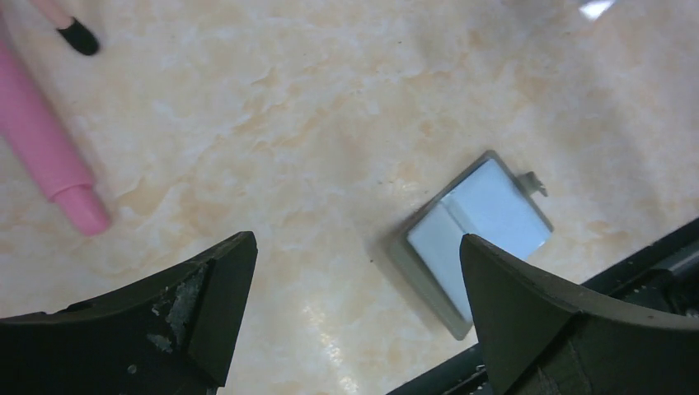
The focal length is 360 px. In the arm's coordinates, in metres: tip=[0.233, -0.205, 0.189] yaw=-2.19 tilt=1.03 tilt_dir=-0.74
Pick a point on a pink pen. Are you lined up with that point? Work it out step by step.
Pink pen: at (32, 132)
Where the gripper would land if lowered straight down: (318, 247)
Offset right in the image ≈ -0.215 m
Offset up in the image ≈ 0.083 m
Image right, in the arm's axes = (cos(yaw), sin(yaw)) = (cos(-2.19), sin(-2.19)) = (-0.580, -0.814)
Image up, in the arm's axes = (-sin(yaw), cos(yaw)) = (0.814, -0.580)
Move = offset right · image right + offset up · image up = -0.215 · (-0.580, -0.814) + 0.083 · (0.814, -0.580) = (0.192, 0.127) m
Goal = tip + move = (0.233, -0.205) + (0.192, 0.127) = (0.425, -0.078) m
Distance to move = √(0.192² + 0.127²) = 0.230 m
Lined up (within 0.02 m)? 0.230 ≥ 0.02, so no
